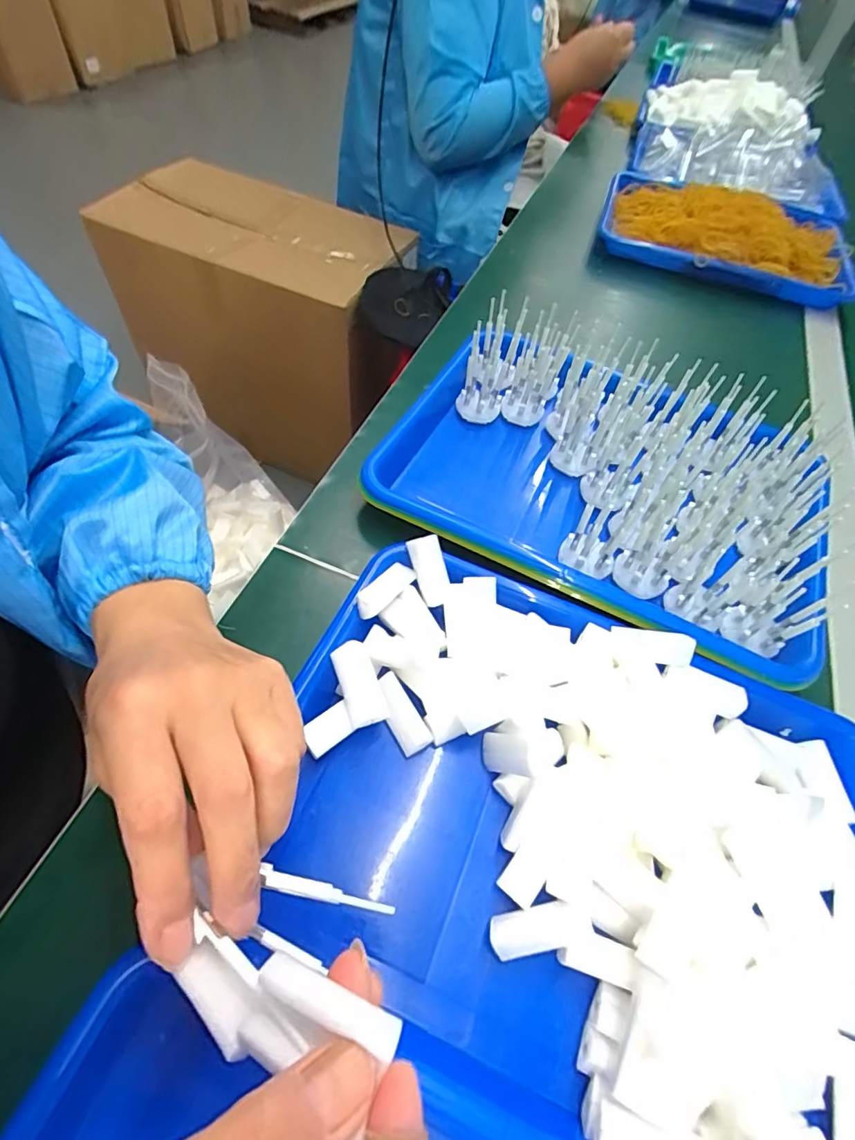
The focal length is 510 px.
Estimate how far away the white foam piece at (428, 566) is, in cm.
33.7
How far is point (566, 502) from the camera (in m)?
0.36
